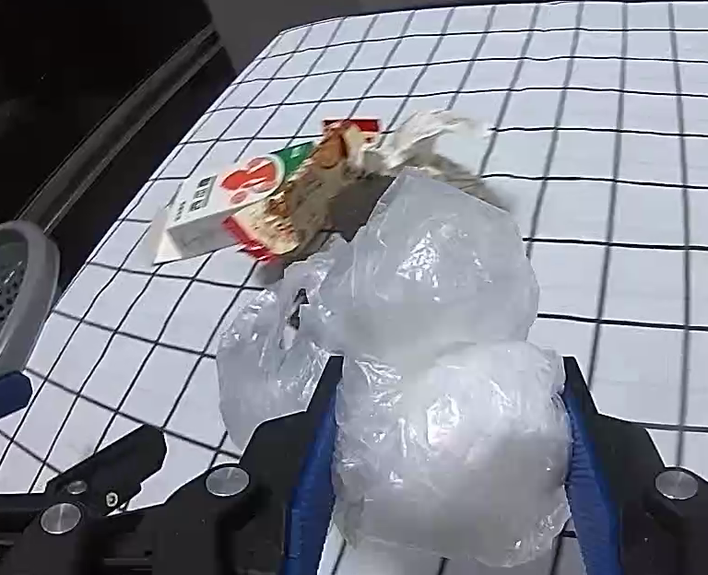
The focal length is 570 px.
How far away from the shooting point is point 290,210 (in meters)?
0.293

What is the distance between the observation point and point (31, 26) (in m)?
0.593

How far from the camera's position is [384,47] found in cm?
47.0

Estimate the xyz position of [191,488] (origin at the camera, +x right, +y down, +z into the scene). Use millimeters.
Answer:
(-26, 31, 81)

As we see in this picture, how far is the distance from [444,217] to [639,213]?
0.594 feet

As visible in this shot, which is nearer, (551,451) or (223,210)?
(551,451)

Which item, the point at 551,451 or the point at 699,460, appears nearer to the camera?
the point at 551,451

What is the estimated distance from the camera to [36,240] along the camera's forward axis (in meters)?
0.409

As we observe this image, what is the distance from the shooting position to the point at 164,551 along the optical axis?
0.068 m

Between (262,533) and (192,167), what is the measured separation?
0.405 metres

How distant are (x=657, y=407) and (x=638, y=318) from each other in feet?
0.147

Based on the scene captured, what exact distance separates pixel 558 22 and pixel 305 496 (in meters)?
0.448

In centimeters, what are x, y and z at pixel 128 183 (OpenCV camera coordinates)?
(-34.2, -14.7, 79.3)

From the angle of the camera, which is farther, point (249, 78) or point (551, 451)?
point (249, 78)

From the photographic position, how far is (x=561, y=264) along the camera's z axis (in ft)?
0.844

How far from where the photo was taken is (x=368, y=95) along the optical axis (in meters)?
0.426

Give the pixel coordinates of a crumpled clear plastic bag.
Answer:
(437, 428)

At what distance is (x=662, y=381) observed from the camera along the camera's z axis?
20.1 centimetres
